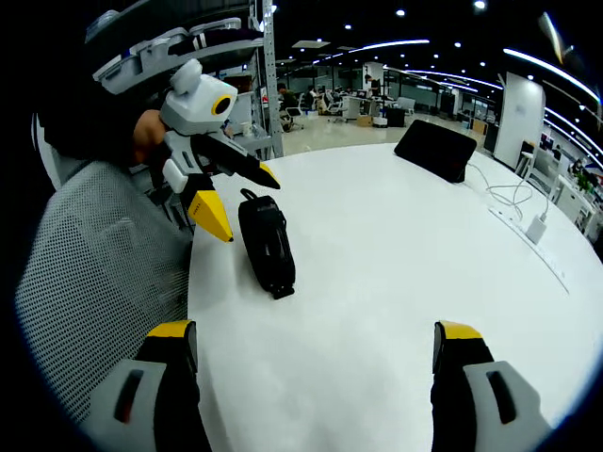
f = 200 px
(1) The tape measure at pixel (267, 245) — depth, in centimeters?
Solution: About 19.1 centimeters
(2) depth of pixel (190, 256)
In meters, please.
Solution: About 0.267 meters
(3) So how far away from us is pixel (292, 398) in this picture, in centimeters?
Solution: About 12.7 centimeters
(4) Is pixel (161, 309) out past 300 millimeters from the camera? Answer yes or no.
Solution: No
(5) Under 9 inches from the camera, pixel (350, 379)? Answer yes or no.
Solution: Yes
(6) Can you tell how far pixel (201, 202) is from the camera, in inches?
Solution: About 5.6 inches
